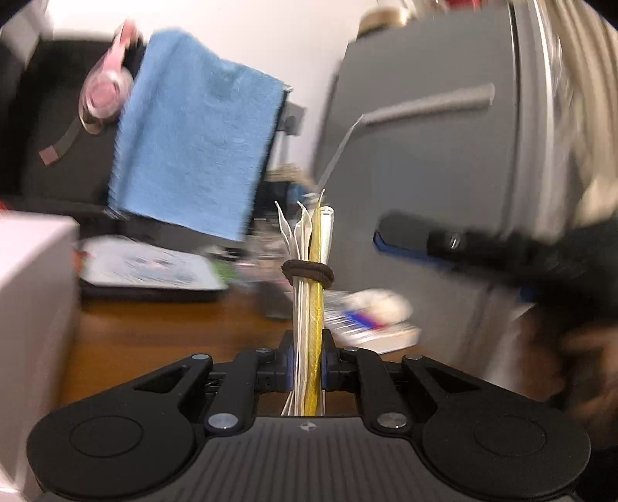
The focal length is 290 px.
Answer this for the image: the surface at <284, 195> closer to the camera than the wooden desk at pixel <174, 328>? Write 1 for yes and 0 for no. 0
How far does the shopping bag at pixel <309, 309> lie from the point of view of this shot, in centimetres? About 12.7 centimetres
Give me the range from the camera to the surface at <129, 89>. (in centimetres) About 33.8 centimetres
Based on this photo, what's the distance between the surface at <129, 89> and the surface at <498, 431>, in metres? About 0.564 metres
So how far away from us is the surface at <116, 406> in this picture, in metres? About 0.055 metres
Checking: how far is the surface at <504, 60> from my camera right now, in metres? About 0.295 metres
